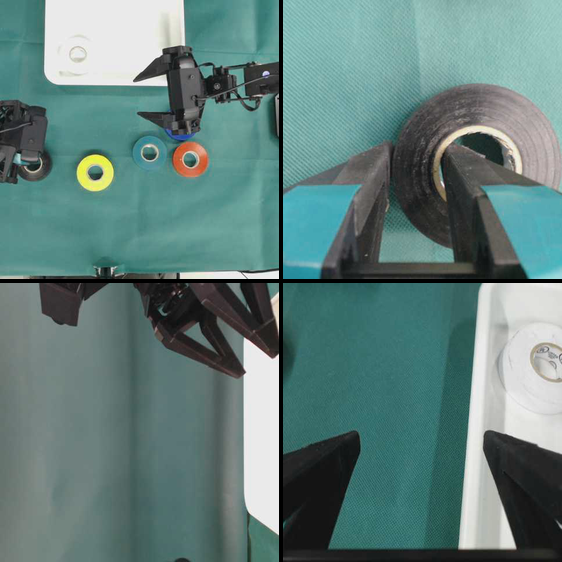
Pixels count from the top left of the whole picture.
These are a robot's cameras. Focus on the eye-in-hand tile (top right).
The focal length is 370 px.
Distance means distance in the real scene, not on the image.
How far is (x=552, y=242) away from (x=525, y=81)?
11.8cm

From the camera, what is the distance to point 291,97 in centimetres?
16.1

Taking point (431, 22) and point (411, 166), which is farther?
point (431, 22)

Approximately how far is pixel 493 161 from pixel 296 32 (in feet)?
0.34

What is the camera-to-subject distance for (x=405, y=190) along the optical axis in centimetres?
14.5

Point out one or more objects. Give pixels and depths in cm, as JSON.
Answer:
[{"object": "green cloth", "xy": [312, 70], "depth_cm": 16.2}, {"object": "black roll", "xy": [528, 130], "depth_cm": 14.4}]

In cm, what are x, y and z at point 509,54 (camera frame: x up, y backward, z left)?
(3.9, -17.2, -4.0)

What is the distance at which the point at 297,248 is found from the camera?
0.07 meters

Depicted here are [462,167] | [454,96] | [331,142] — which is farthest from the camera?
[331,142]

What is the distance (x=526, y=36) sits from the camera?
17.3 cm

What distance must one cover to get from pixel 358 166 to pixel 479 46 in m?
0.09

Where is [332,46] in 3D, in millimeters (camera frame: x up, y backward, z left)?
(42, -163, 40)

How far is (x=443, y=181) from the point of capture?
0.483 feet

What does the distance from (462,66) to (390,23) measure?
38mm

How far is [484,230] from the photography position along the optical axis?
2.93 inches

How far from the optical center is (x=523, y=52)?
17.3 centimetres

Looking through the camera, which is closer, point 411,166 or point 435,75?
point 411,166

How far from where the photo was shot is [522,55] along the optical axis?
0.568ft
